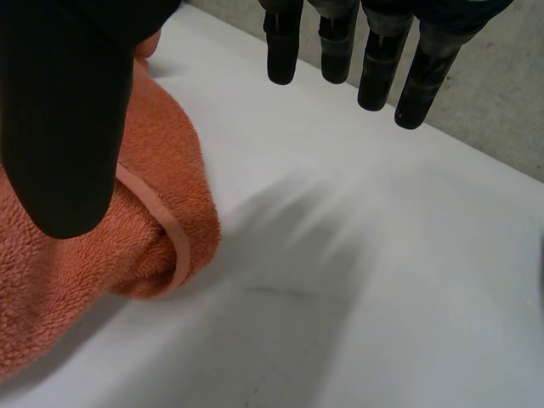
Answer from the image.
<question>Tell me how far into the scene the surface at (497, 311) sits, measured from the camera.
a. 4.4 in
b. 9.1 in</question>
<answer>b. 9.1 in</answer>
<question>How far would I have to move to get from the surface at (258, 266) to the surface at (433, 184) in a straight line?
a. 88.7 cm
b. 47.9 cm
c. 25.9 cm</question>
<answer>c. 25.9 cm</answer>
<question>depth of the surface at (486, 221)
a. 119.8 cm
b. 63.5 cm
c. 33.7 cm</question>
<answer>c. 33.7 cm</answer>
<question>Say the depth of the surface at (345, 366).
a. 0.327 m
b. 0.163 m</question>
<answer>b. 0.163 m</answer>
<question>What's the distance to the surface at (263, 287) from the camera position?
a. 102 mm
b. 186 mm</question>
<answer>b. 186 mm</answer>
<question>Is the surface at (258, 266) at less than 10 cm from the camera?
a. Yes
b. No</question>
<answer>b. No</answer>
